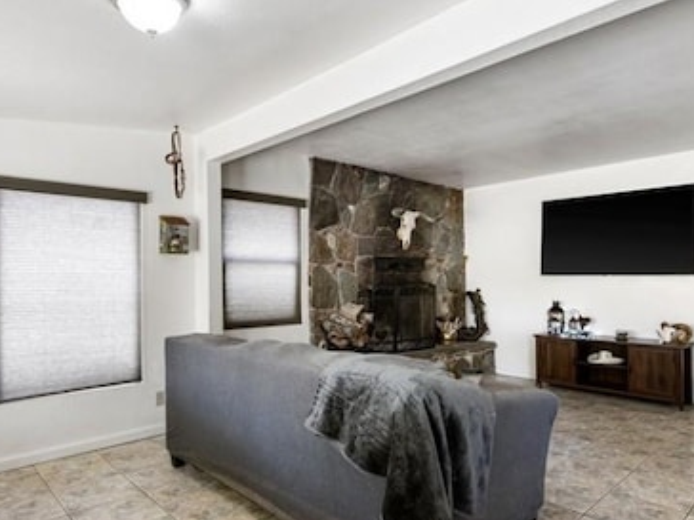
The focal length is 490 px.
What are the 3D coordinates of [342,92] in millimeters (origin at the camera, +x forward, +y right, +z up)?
(2797, -20, 928)

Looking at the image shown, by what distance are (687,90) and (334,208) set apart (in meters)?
3.12

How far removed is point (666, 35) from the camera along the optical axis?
241cm

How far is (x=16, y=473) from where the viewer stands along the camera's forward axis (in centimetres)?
328

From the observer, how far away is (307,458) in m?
2.17

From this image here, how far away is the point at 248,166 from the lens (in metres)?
4.57

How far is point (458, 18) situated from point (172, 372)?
105 inches

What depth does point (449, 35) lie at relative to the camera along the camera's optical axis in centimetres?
223

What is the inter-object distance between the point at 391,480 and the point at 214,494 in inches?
64.8

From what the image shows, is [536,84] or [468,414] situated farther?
[536,84]

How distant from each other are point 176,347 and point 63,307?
1.01 metres

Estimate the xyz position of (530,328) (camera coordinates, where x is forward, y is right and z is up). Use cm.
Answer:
(584, 225, -85)

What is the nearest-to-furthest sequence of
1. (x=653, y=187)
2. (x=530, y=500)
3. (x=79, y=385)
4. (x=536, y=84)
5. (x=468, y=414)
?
(x=468, y=414) < (x=530, y=500) < (x=536, y=84) < (x=79, y=385) < (x=653, y=187)

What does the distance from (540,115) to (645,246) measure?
227cm

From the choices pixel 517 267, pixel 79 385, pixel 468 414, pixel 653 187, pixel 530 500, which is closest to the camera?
pixel 468 414

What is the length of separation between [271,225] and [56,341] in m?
1.98

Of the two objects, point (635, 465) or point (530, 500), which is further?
point (635, 465)

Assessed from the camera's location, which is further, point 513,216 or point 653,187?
point 513,216

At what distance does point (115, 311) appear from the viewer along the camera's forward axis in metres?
3.84

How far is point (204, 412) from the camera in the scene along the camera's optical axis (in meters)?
2.90

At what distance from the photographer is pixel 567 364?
5110mm

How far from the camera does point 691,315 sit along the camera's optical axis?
462 centimetres

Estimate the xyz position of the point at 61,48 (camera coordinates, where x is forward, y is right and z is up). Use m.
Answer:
(2.51, -1.37, 1.02)
